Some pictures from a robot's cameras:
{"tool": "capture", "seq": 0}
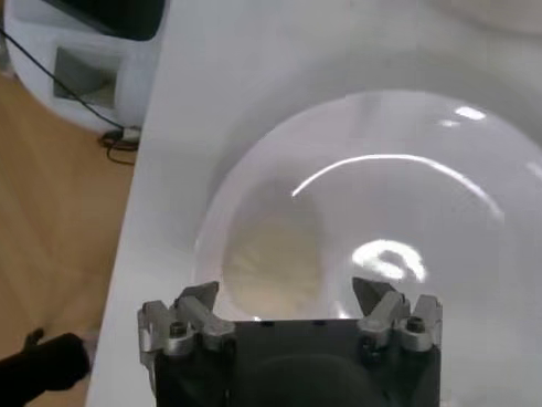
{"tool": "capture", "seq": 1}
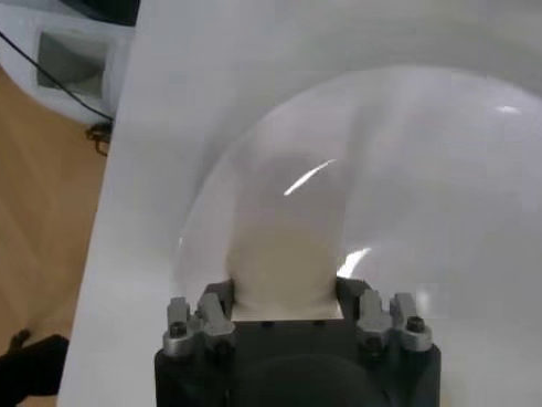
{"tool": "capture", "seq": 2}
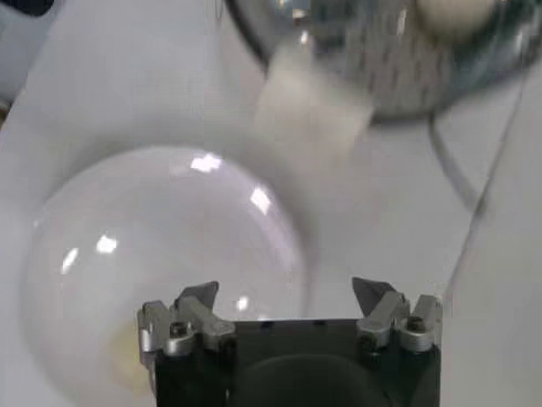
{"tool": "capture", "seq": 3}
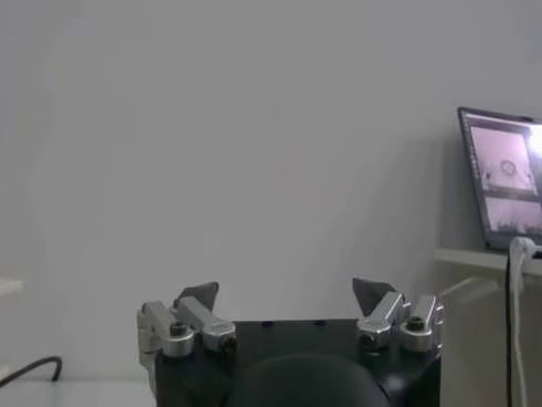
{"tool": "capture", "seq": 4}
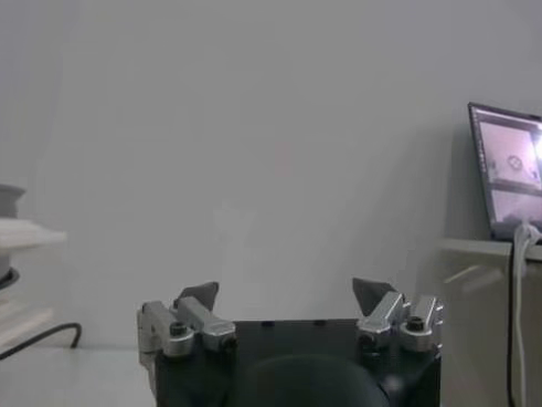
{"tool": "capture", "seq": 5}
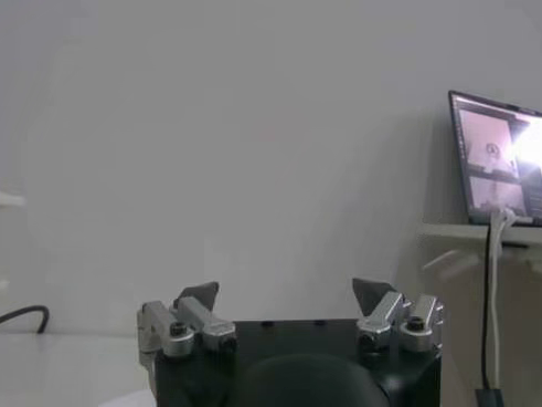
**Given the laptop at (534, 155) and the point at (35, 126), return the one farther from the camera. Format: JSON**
{"result": "laptop at (534, 155)"}

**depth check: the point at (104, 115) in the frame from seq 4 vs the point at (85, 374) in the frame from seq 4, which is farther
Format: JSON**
{"result": "point at (104, 115) in the frame from seq 4"}

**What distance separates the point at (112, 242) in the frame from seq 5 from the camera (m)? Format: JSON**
{"result_m": 0.542}

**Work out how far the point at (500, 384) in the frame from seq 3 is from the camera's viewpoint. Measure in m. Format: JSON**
{"result_m": 0.592}

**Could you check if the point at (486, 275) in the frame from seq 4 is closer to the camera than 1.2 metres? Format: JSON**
{"result": true}

